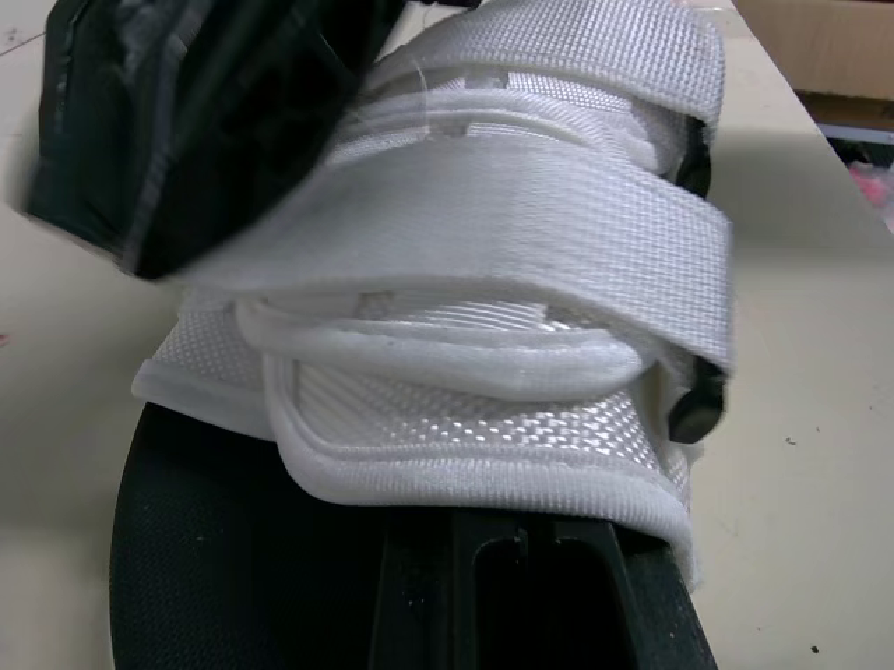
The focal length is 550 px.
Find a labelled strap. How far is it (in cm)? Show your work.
Pixel: (653, 49)
Edges: (418, 37), (723, 67)
Size in the image = sqrt((723 - 418)^2 + (67 - 37)^2) = 306 px
Physical size ≈ 5.3 cm
Distance from the camera = focal length * physical size / size in the image = 550 * 5.3 / 306 = 9.5 cm
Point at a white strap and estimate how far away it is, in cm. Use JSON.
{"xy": [517, 250], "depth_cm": 6.6}
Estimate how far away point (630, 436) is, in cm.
6.4
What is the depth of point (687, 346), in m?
0.070
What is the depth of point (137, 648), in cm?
7.7
